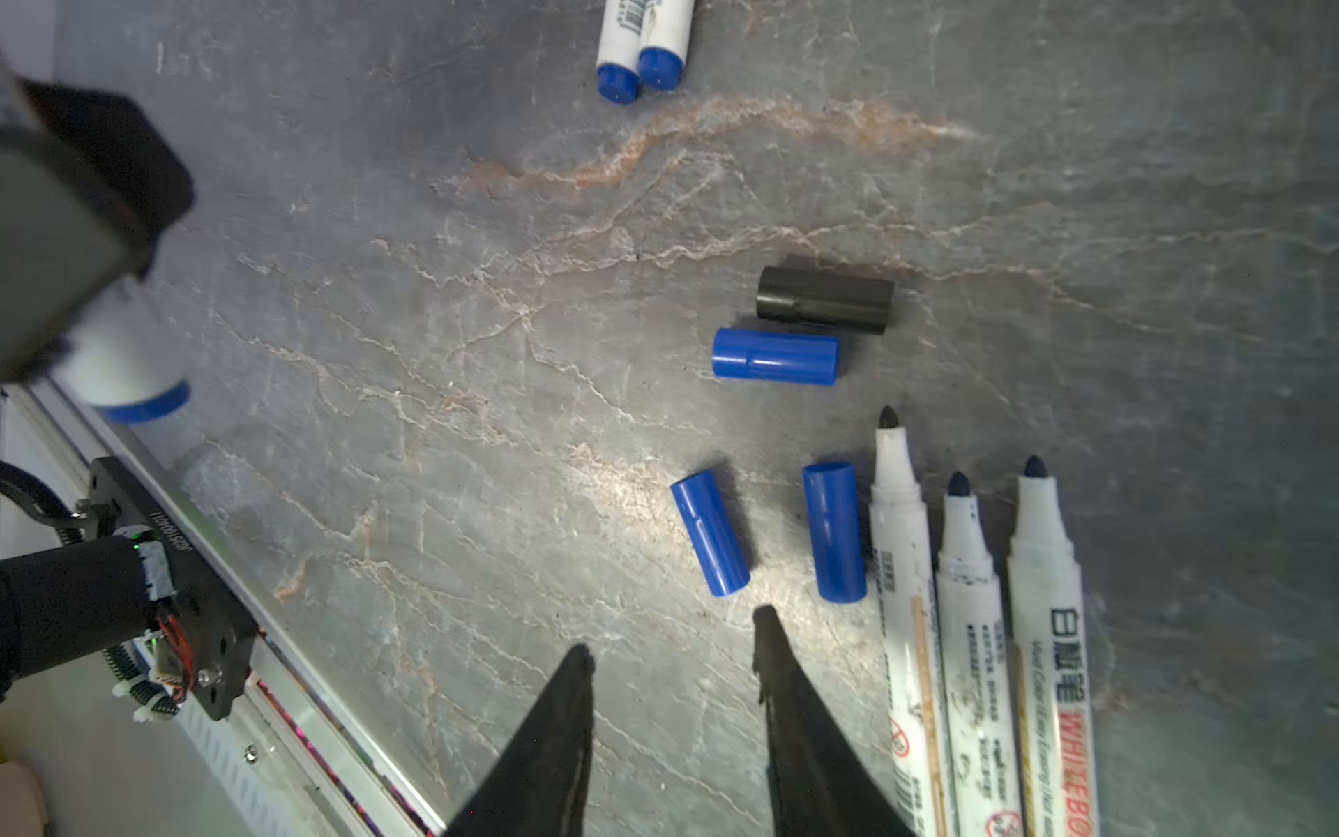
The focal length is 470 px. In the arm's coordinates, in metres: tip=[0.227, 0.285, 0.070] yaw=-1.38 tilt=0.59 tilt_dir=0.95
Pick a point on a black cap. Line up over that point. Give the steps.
Black cap: pixel (825, 298)
Going straight down, the gripper lands at: (739, 580)
Error right in the image ≈ 0.024 m
Error up in the image ≈ 0.075 m
Image right, in the arm's axes = (cos(yaw), sin(yaw)) = (cos(-1.38), sin(-1.38)) = (0.190, -0.982)
Image up, in the arm's axes = (-sin(yaw), cos(yaw)) = (0.982, 0.190)
Move = error right × image right + error up × image up = 0.024 × (0.190, -0.982) + 0.075 × (0.982, 0.190) = (0.078, -0.009) m
Goal = tip + move = (0.227, 0.285) + (0.078, -0.009) = (0.305, 0.276) m
Length of the move = √(0.078² + (-0.009)²) = 0.079 m
Lined up already (within 0.02 m)? 0.079 ≥ 0.02, so no
